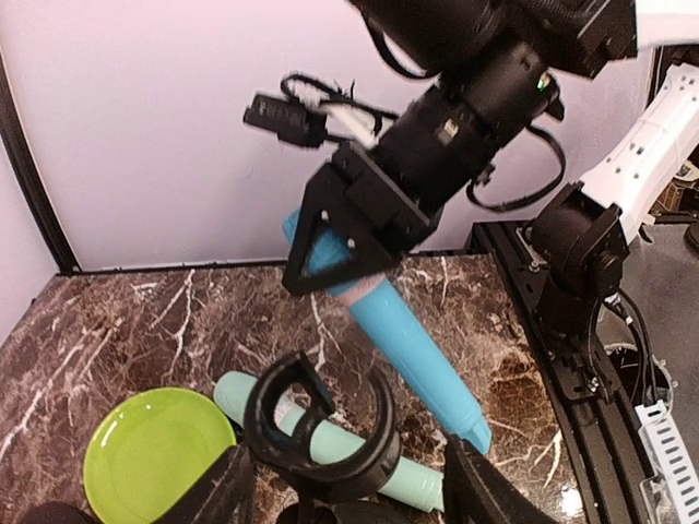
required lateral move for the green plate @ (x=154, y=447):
left
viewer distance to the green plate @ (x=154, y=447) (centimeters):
28
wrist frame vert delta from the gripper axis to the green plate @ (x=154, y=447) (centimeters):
18 down
